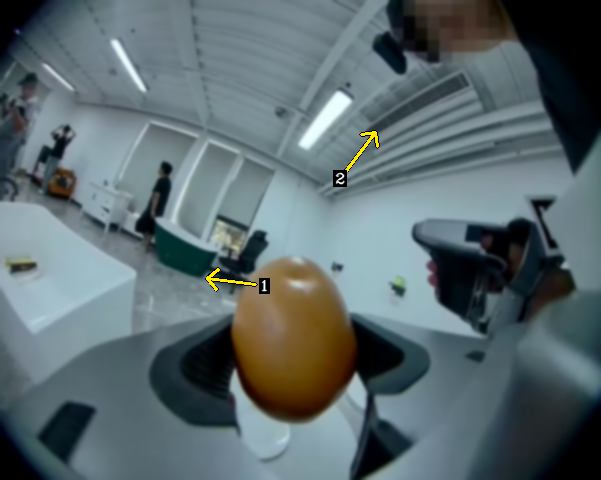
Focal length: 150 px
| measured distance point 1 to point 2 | 3.2 m |
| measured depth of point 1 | 2.2 m |
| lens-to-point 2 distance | 1.4 m |
